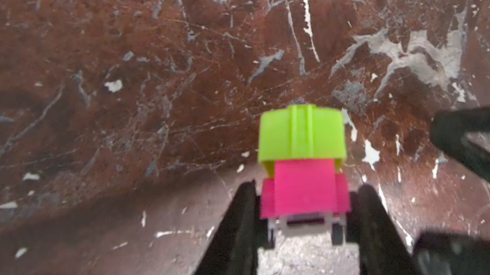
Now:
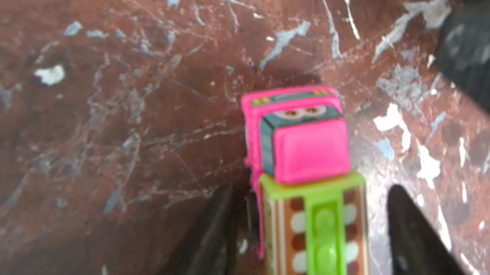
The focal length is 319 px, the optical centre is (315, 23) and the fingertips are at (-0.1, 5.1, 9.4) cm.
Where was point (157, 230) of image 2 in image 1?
[178, 188]
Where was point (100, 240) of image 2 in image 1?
[142, 193]
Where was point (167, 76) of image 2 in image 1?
[186, 86]
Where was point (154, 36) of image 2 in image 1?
[179, 61]
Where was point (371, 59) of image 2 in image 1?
[328, 76]
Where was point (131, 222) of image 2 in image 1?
[162, 182]
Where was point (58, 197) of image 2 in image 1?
[117, 164]
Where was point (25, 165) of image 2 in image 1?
[98, 143]
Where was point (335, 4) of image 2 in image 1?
[302, 37]
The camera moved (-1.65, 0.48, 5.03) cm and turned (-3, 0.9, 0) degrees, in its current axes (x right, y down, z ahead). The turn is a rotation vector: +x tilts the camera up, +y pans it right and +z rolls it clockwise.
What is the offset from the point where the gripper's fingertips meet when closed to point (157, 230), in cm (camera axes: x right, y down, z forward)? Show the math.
In image 1: (178, 188)
Lens distortion: small
With the camera's turn undone = (178, 188) rotated by (3, -0.9, 0) degrees = (176, 168)
Disparity in y = 168 − 230 = -62 px
Pixels from centre = 168 − 23 = 145 px
Depth = (focal length × move down − pixels from centre × move ahead) / disparity = (319 × 0.48 − 145 × 5.03) / (-62) = (153.12 − 729.35) / (-62) = -576.23 / (-62) = 9.3 cm
Right of the camera ≈ -4.6 cm
Down from the camera ≈ 5.7 cm
From the fingertips = (right, down, depth) − fingertips = (-4.6, 5.7, 9.3) − (-0.1, 5.1, 9.4) = (-4.5, 0.6, -0.1) cm
Between the fingers? maybe
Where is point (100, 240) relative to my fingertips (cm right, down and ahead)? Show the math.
In image 1: (142, 193)
Lens distortion: small
With the camera's turn undone = (142, 193) rotated by (3, -0.9, 0) degrees = (140, 173)
Disparity in y = 173 − 240 = -67 px
Pixels from centre = 173 − 23 = 150 px
Depth = (focal length × move down − pixels from centre × move ahead) / disparity = (319 × 0.48 − 150 × 5.03) / (-67) = (153.12 − 754.5) / (-67) = -601.38 / (-67) = 9.0 cm
Right of the camera ≈ -6.1 cm
Down from the camera ≈ 5.7 cm
From the fingertips = (right, down, depth) − fingertips = (-6.1, 5.7, 9.0) − (-0.1, 5.1, 9.4) = (-6.0, 0.6, -0.4) cm
Between the fingers? no
